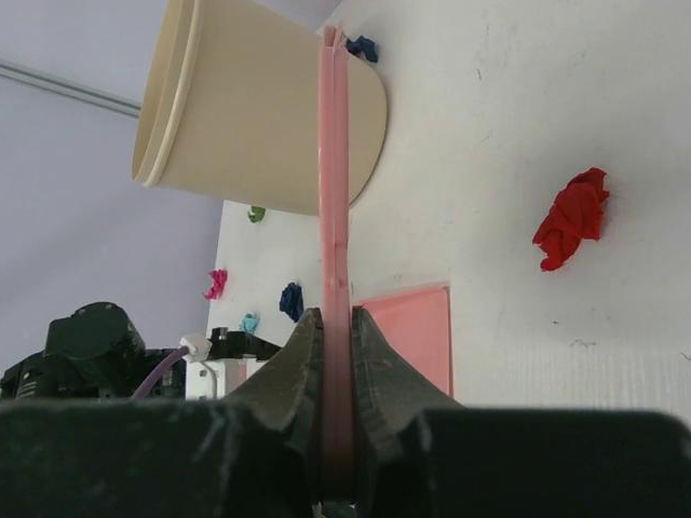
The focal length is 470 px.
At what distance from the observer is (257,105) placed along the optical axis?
1.489 feet

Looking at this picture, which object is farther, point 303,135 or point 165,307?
point 165,307

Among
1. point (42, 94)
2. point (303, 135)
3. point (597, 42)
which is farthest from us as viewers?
point (42, 94)

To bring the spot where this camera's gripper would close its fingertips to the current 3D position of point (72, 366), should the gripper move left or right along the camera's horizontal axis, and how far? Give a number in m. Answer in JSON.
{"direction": "left", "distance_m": 0.226}

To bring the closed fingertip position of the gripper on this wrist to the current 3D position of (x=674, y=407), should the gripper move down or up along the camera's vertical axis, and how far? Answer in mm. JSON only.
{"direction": "down", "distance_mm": 63}

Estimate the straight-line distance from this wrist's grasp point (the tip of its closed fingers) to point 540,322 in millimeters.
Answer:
231

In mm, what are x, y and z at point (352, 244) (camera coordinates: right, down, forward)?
(8, -19, 568)

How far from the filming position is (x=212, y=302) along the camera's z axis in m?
1.03

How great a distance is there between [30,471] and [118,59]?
1101mm

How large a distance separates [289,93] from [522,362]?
331 mm

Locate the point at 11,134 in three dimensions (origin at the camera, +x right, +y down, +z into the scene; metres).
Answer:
(-0.697, -0.260, 0.956)

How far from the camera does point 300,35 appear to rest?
49.5 centimetres

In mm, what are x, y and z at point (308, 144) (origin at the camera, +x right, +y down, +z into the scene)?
(-40, -123, 495)

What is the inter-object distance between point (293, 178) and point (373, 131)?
10.8 centimetres

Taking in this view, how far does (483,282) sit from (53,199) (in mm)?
968

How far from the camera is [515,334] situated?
347 mm

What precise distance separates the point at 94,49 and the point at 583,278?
39.43 inches

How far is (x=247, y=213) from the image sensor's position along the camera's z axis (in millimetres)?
927

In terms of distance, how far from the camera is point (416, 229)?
0.47 m

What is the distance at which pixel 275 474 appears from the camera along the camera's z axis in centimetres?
4.5

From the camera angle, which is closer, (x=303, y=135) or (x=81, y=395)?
(x=81, y=395)

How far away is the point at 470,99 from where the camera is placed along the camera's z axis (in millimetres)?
436

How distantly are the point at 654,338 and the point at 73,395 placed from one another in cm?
46.1

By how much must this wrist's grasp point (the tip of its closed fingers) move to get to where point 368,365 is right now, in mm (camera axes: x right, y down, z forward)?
(8, 4, -53)

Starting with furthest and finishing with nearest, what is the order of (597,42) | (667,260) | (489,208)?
(489,208)
(597,42)
(667,260)

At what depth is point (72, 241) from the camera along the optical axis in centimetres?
100.2

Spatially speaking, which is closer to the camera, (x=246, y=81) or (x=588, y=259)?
(x=588, y=259)
